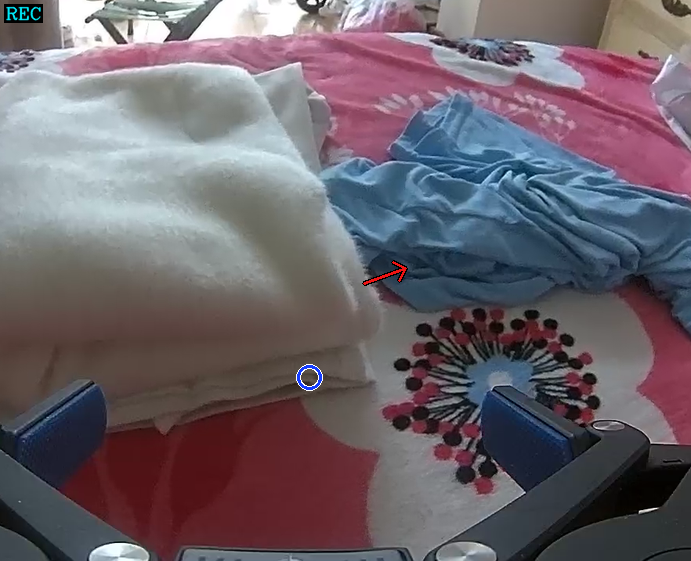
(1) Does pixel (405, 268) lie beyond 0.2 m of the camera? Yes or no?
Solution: Yes.
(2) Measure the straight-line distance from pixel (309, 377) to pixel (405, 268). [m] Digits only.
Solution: 0.103
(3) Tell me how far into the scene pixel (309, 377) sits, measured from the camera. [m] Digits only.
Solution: 0.305
